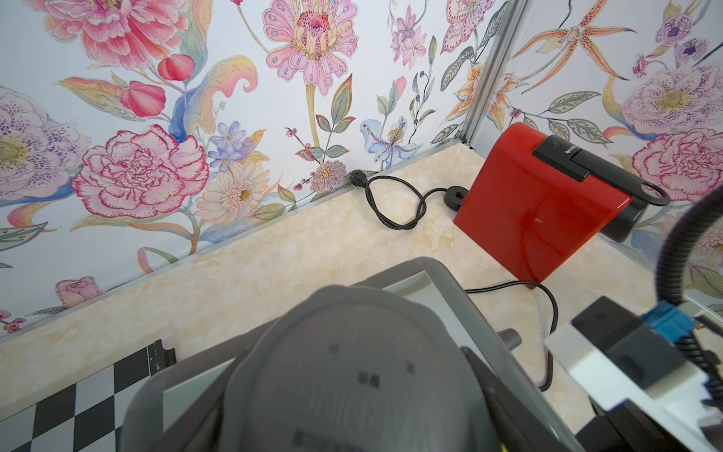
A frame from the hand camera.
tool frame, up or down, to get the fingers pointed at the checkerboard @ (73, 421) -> down
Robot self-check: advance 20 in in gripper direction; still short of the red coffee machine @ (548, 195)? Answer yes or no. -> no
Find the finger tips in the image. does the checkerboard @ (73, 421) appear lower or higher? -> lower
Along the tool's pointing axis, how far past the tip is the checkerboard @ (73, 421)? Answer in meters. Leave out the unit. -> 0.091
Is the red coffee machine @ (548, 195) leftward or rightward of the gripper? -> right
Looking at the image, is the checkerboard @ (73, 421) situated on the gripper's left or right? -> left
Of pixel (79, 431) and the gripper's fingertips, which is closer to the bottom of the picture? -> pixel (79, 431)
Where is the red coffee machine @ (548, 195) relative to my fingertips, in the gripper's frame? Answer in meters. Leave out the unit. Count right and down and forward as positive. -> 0.279, 0.049, 0.284
